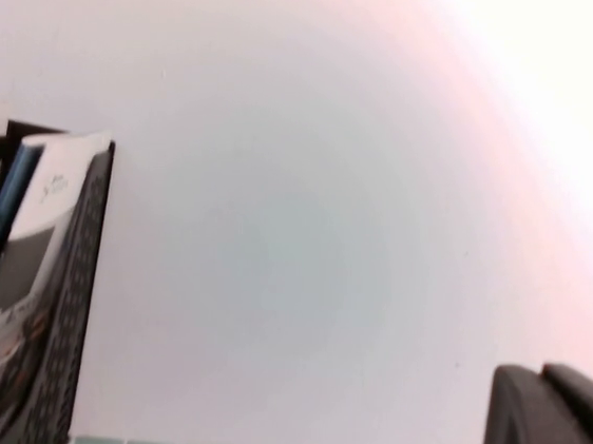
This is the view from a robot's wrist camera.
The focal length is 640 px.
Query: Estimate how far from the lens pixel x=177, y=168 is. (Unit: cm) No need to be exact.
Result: 54 cm
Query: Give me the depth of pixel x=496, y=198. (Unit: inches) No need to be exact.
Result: 22 in
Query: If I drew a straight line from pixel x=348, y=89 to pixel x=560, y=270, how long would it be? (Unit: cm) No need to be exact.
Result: 25 cm
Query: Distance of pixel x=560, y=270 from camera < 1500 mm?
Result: yes
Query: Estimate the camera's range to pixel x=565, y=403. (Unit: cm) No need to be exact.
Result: 10 cm
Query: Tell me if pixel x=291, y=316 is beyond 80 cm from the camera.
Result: no
